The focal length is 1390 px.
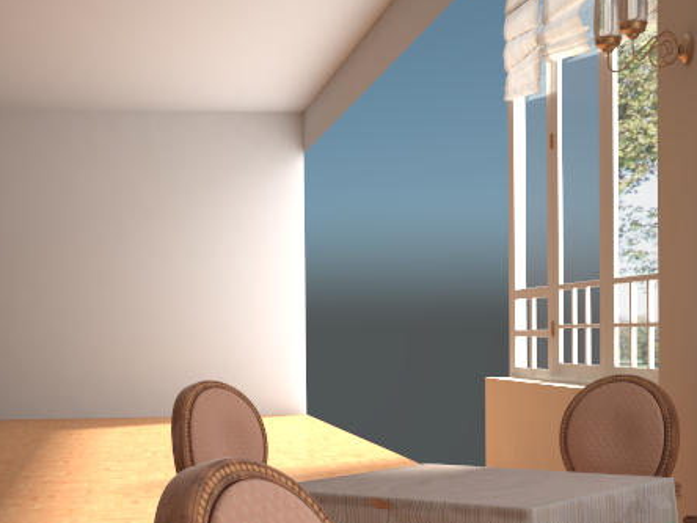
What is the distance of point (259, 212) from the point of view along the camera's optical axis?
1842 centimetres

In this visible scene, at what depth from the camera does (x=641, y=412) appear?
14.0ft

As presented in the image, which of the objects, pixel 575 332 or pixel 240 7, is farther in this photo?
pixel 240 7

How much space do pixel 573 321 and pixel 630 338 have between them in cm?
83

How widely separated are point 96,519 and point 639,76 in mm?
3980

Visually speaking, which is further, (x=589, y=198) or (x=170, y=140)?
(x=170, y=140)

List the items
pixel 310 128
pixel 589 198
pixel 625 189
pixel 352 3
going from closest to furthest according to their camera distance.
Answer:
pixel 625 189
pixel 589 198
pixel 352 3
pixel 310 128

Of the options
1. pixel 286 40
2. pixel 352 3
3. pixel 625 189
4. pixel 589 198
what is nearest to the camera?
pixel 625 189

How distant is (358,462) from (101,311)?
7.43 m

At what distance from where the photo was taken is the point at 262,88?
55.1ft

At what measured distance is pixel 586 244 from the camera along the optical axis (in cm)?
699

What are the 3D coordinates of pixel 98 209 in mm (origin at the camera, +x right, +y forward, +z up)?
(-3258, 18088, 669)

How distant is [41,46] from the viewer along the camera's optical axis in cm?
1416

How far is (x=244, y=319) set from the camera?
1832 cm

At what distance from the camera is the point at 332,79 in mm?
16055

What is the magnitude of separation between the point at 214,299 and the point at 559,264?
11.3 m

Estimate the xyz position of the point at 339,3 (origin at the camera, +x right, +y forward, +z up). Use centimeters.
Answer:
(-8, 1259, 228)

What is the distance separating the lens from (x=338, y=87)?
1559cm

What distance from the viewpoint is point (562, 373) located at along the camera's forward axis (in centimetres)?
731

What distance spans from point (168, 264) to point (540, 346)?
11015mm

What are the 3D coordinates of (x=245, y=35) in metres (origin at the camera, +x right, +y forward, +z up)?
(-1.01, 13.82, 2.21)

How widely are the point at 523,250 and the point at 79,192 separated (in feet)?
36.0

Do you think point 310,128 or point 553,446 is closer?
point 553,446
